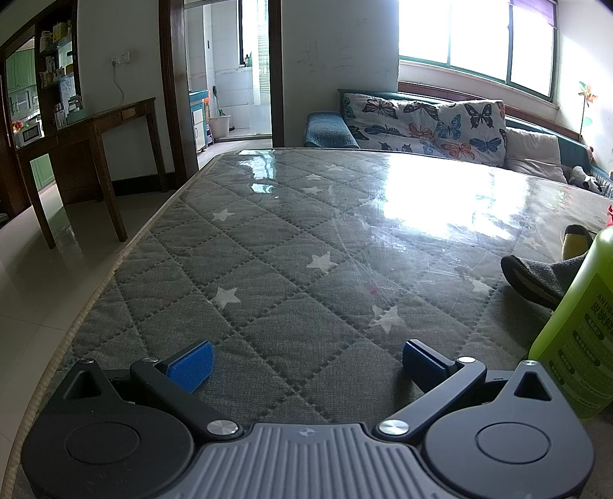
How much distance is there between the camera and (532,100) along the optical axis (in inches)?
85.65

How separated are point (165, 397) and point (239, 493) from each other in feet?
0.136

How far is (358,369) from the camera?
148 millimetres

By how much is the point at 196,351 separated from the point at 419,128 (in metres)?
1.878

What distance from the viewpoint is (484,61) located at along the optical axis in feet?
7.063

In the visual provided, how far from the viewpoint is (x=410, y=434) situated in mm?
56

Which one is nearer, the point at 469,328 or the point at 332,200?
the point at 469,328

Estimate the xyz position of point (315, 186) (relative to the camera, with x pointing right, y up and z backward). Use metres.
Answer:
(0.011, 0.077, -0.362)

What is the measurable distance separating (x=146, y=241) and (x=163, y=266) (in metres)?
0.057

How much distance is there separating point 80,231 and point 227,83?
2.851m

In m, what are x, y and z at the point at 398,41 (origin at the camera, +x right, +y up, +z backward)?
(0.622, 1.450, -1.611)

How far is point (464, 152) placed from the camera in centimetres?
167.0

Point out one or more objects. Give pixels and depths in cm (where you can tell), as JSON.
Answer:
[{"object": "grey cloth", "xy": [540, 274], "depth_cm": 17.0}, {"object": "wooden side table", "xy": [101, 160], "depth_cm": 128.4}, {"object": "quilted table cover", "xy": [287, 246], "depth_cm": 24.9}, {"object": "green bottle", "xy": [584, 334]}]

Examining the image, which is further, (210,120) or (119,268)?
(210,120)

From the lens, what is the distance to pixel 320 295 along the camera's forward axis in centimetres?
19.9

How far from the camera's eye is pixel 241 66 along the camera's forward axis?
11.672 feet

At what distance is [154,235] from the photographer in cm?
27.4

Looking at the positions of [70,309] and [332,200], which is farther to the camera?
[70,309]
